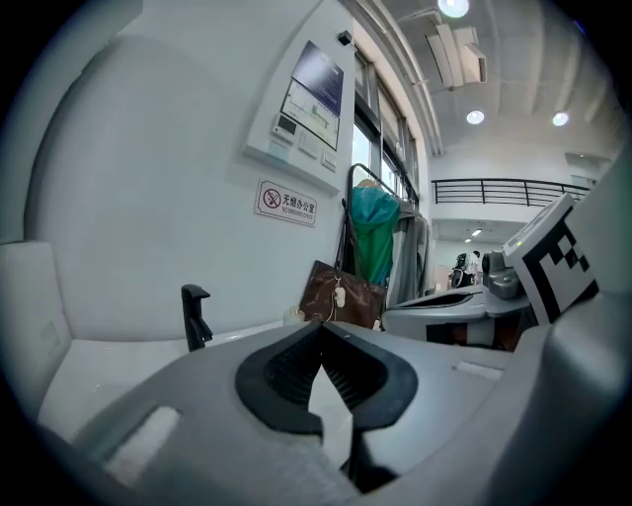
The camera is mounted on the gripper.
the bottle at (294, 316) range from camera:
42.2 cm
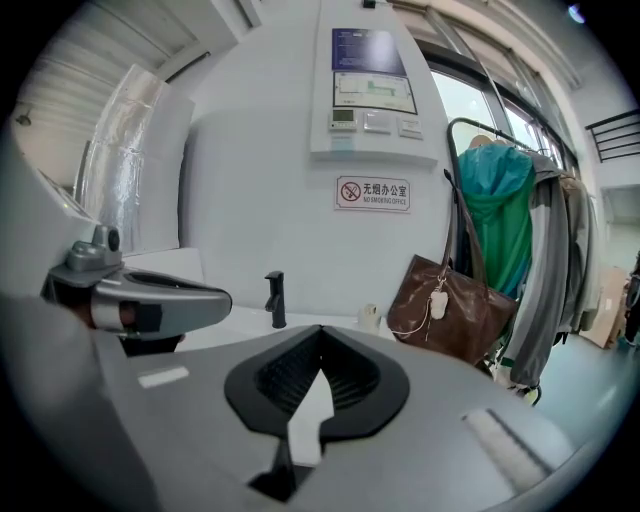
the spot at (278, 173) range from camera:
47.4 cm
